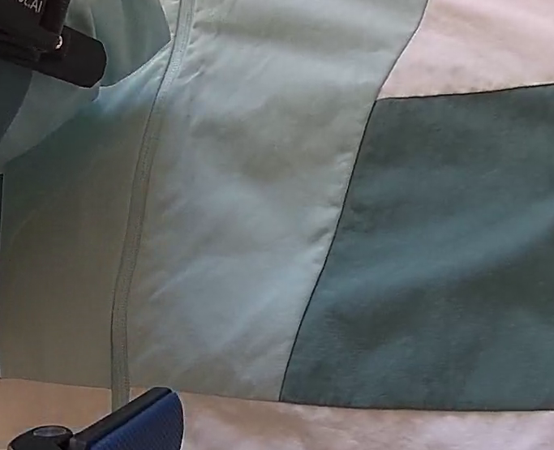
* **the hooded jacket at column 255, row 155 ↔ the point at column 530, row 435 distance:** 6.1 inches
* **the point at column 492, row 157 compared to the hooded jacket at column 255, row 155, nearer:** The point at column 492, row 157
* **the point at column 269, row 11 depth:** 11.3 inches
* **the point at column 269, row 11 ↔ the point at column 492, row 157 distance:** 5.4 inches
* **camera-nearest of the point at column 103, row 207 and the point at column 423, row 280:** The point at column 423, row 280
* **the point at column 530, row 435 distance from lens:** 6.8 inches
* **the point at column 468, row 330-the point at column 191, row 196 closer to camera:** The point at column 468, row 330
